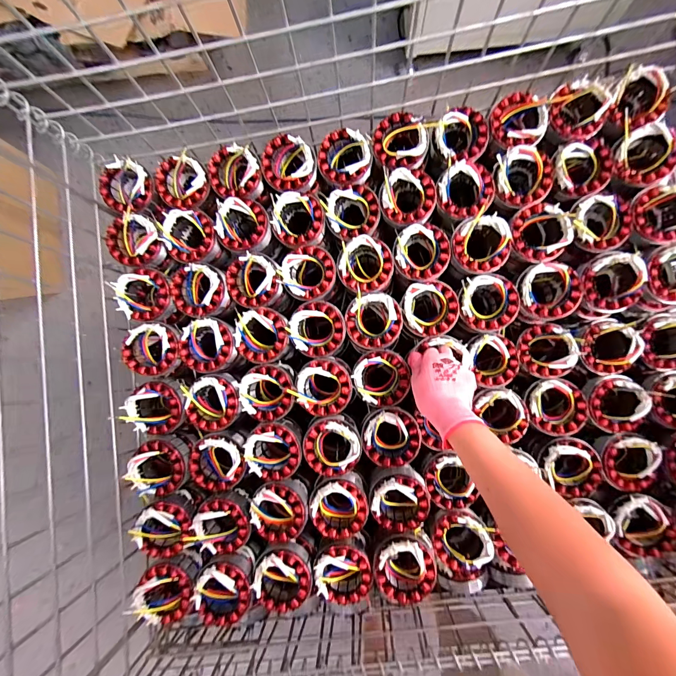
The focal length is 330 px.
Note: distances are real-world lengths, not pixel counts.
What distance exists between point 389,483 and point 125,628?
41.3 centimetres

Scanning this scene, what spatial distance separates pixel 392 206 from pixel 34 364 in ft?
1.680

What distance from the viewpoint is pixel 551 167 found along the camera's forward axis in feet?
1.648

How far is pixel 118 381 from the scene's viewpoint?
502mm

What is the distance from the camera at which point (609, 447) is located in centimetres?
50.7

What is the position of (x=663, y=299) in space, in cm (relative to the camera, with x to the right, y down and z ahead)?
(48.0, -5.7, 48.7)

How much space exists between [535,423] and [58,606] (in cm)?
66.1

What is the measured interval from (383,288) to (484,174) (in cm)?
23.2

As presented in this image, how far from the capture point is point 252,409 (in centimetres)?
50.5

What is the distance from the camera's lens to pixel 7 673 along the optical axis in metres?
0.323

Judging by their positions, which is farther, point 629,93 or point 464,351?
point 629,93

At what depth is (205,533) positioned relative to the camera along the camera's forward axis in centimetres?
49.8

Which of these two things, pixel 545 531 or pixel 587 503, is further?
pixel 587 503

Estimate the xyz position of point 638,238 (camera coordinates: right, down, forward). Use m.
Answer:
(0.453, -0.149, 0.499)

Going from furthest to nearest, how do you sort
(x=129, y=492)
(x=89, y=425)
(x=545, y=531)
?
(x=129, y=492)
(x=89, y=425)
(x=545, y=531)

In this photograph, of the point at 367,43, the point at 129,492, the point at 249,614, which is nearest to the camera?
the point at 129,492

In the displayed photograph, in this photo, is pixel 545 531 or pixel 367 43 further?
pixel 367 43

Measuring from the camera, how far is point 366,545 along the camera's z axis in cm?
52.3

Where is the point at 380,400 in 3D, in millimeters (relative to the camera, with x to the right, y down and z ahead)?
(65, 94, 501)

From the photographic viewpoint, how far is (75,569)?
399mm

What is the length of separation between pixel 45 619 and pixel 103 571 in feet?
0.254

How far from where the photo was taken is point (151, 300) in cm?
57.9

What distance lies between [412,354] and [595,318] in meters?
0.305
